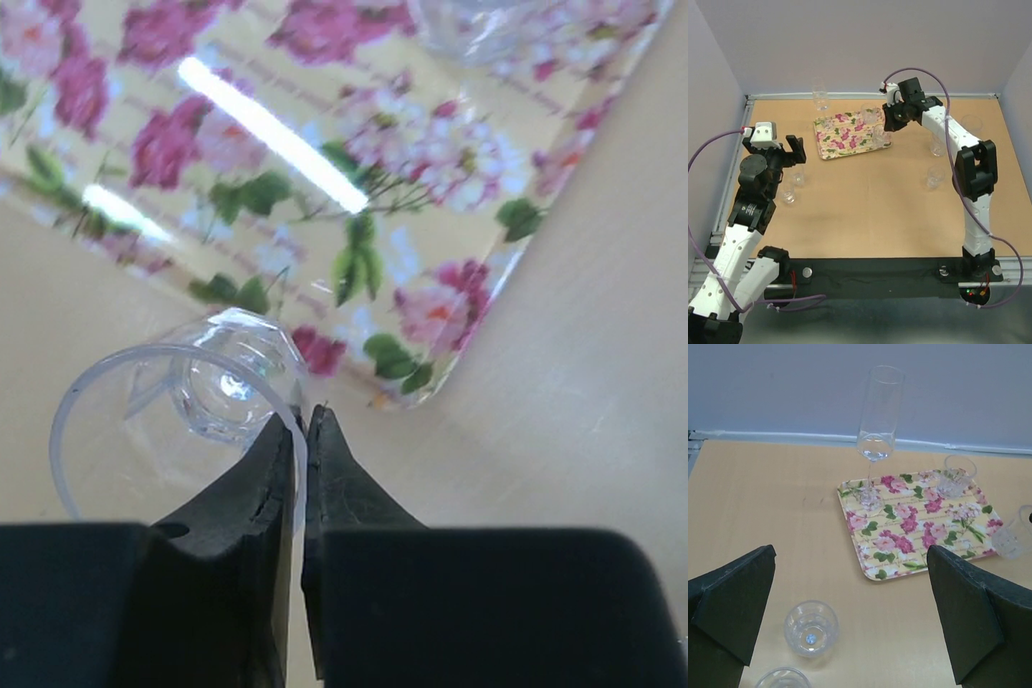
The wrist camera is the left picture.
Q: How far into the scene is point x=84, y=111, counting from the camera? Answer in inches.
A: 10 in
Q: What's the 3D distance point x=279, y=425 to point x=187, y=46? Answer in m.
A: 0.20 m
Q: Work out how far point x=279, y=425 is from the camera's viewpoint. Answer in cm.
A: 13 cm
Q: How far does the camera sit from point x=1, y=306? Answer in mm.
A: 277 mm
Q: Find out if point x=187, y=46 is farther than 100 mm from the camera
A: yes
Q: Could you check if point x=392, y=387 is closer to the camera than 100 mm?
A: no
